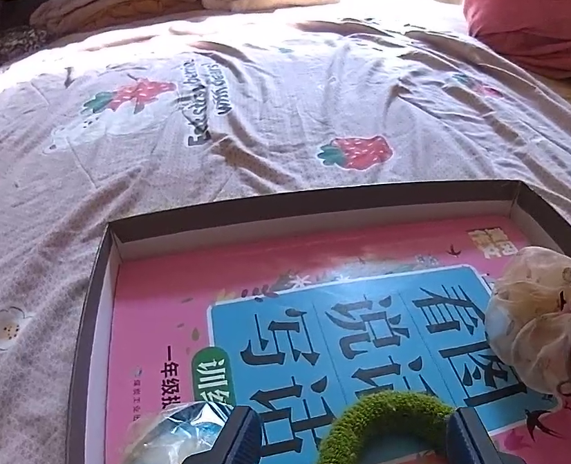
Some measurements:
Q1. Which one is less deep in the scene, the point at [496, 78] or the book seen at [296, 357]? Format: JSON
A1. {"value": "book seen at [296, 357]"}

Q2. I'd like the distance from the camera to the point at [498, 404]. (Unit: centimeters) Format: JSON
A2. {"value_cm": 17.5}

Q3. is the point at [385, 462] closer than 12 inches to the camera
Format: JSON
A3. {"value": true}

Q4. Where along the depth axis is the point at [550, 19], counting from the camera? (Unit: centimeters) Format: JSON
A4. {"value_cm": 62.1}

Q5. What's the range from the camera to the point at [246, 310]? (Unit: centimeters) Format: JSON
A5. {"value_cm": 23.3}

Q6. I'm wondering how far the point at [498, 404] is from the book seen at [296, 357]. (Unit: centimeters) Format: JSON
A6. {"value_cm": 10.4}

